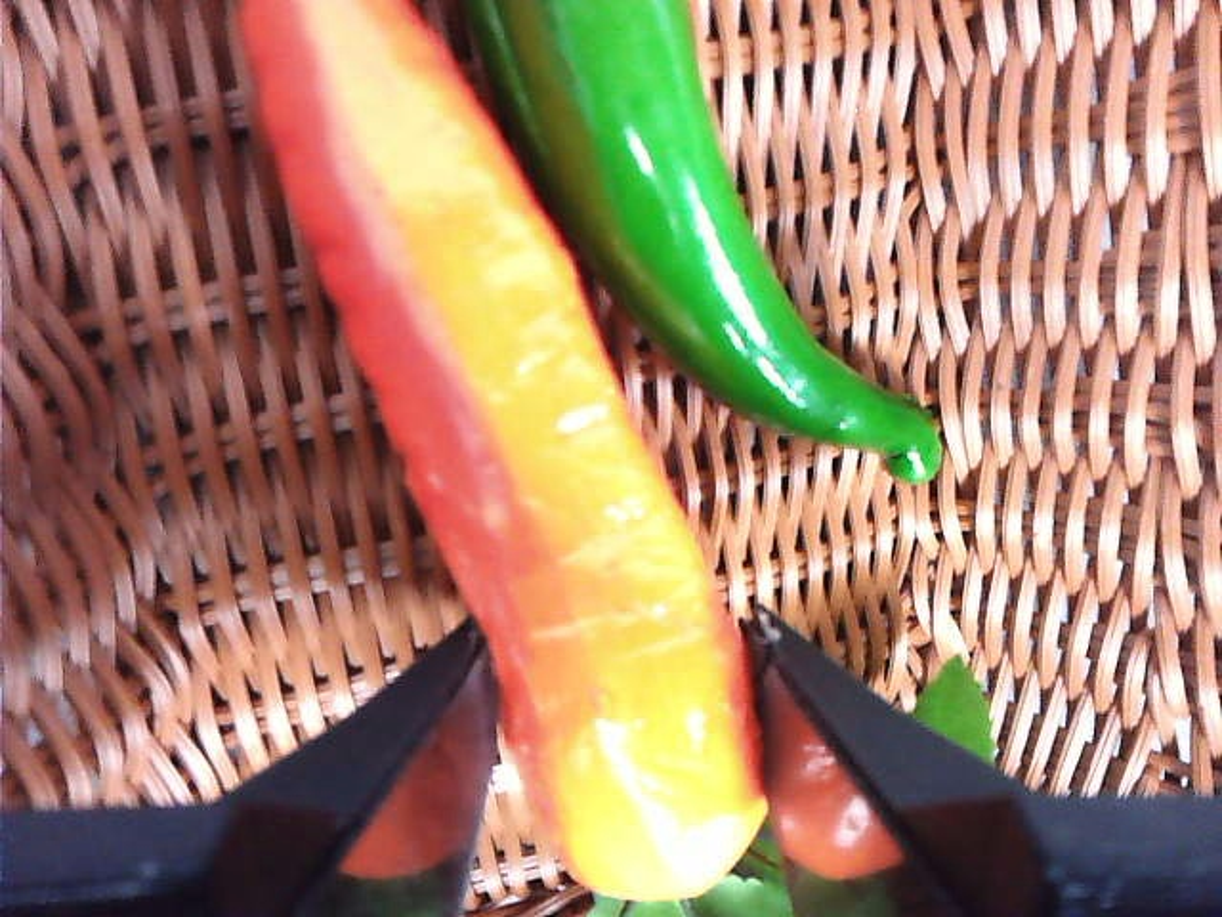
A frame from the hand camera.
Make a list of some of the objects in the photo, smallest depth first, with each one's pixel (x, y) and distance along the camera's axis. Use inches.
red vegetable: [619, 667], 3.9 in
green chili pepper: [604, 106], 4.2 in
woven wicker basket: [1007, 216], 5.5 in
green leaf: [953, 705], 6.4 in

